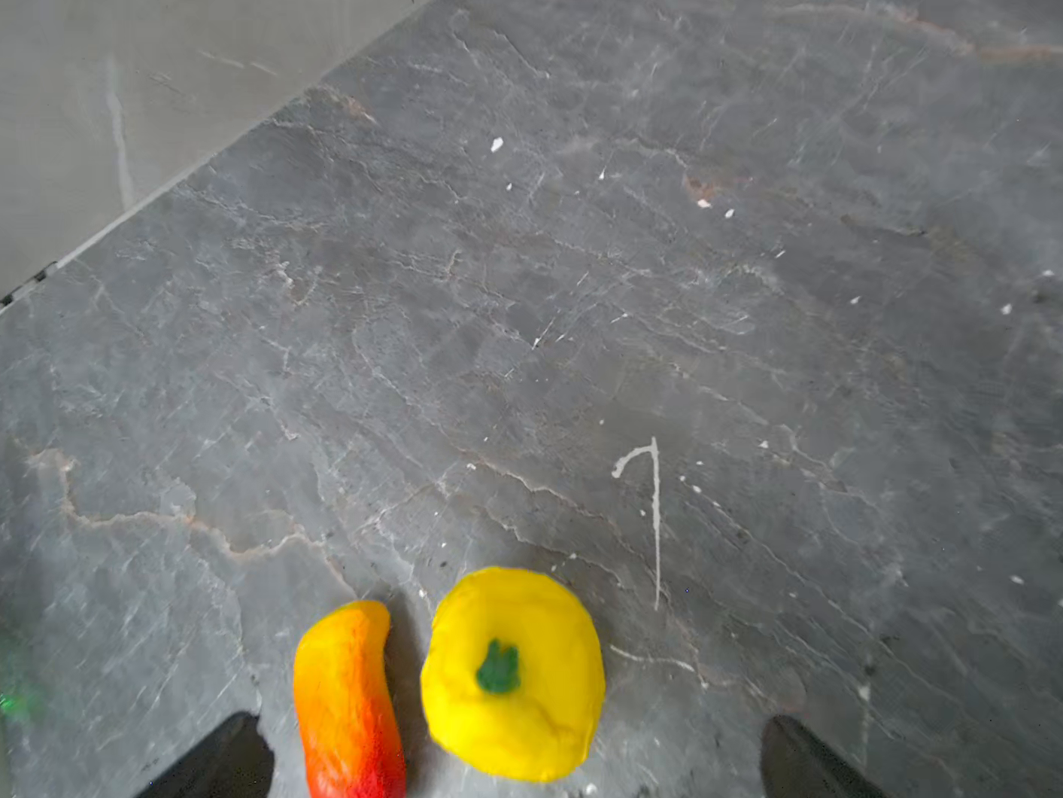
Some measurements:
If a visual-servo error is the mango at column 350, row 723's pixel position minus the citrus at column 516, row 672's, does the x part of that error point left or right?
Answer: left
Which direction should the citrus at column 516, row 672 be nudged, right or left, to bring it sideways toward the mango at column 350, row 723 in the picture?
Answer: left
